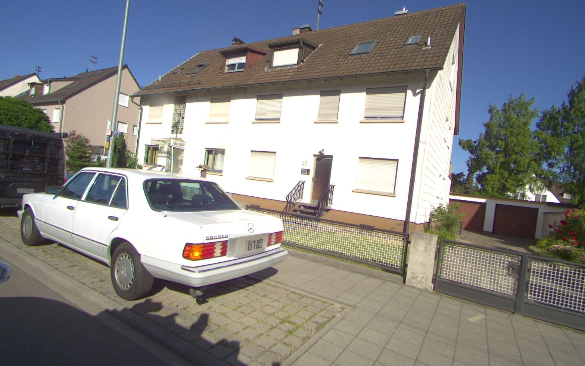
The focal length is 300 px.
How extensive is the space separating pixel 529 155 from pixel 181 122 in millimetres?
36837

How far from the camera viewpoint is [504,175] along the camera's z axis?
33587 mm

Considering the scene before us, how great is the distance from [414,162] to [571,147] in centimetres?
3700

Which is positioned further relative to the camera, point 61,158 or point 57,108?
point 57,108

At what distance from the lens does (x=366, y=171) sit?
11936mm

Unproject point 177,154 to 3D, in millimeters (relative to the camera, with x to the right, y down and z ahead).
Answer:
(-6911, -2076, 17894)

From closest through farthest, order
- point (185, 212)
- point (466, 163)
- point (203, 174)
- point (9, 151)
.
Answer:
point (185, 212)
point (9, 151)
point (203, 174)
point (466, 163)

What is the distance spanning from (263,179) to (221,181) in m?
2.76

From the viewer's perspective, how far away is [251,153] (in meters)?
15.0

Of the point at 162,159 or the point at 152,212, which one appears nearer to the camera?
the point at 152,212

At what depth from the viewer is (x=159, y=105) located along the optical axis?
19.1 m

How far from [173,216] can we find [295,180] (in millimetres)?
10264

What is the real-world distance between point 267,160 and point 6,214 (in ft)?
30.8

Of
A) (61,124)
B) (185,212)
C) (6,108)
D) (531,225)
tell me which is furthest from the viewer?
(61,124)

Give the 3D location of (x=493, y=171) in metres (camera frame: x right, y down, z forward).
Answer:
(23.11, -2.15, 34.78)

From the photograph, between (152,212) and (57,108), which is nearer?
(152,212)

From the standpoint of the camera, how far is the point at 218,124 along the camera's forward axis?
1620 centimetres

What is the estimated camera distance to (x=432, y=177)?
482 inches

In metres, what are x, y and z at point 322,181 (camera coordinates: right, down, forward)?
(1.26, -0.39, 12.99)

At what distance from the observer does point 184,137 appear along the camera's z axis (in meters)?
17.6

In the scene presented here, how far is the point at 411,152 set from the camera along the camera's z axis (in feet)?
36.1

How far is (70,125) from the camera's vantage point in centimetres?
2607

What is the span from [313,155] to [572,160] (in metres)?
36.1
